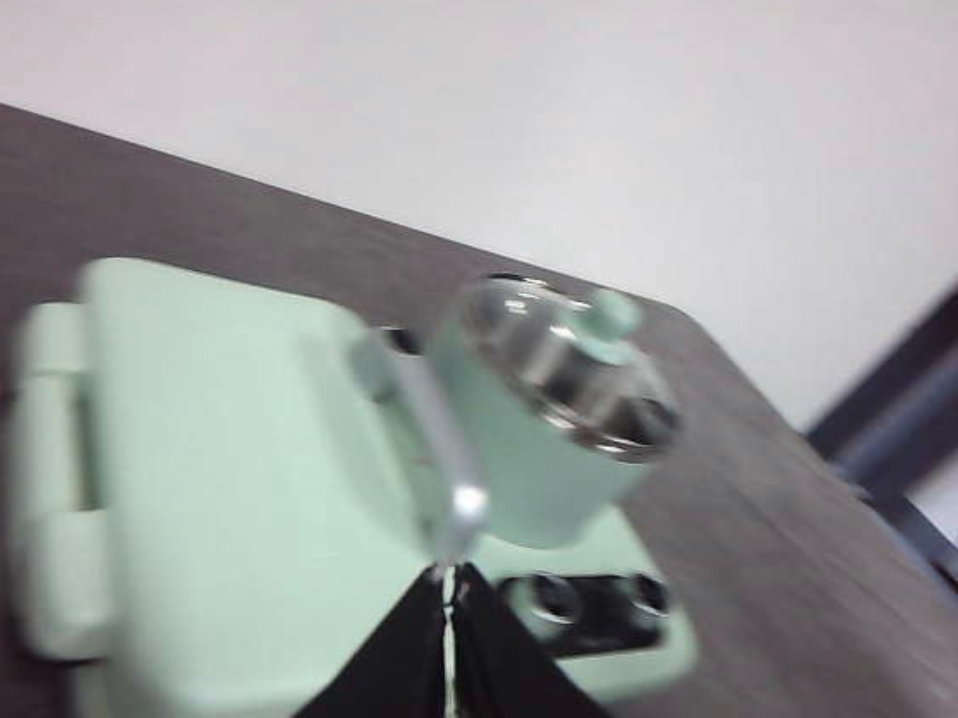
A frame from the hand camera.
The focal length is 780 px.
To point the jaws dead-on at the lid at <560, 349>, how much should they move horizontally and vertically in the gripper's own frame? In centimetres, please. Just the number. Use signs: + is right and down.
(+6.3, +5.7)
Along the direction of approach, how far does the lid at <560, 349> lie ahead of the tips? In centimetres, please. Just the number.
32.5
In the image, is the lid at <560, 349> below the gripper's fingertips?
no
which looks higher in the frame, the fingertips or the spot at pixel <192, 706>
the fingertips
